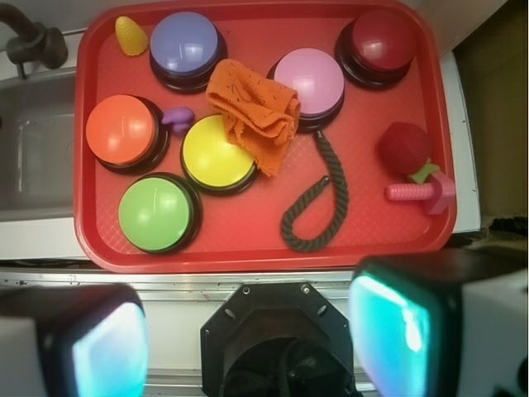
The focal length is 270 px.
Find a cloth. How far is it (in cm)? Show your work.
Pixel: (253, 111)
Opposite edges: (205, 95), (292, 139)
Apparent size = sqrt((292 - 205)^2 + (139 - 95)^2) = 97 px
True size ≈ 8.4 cm
Depth = focal length * true size / apparent size = 270 * 8.4 / 97 = 23.4 cm
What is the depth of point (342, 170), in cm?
28.7
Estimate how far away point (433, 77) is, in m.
0.289
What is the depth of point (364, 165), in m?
0.296
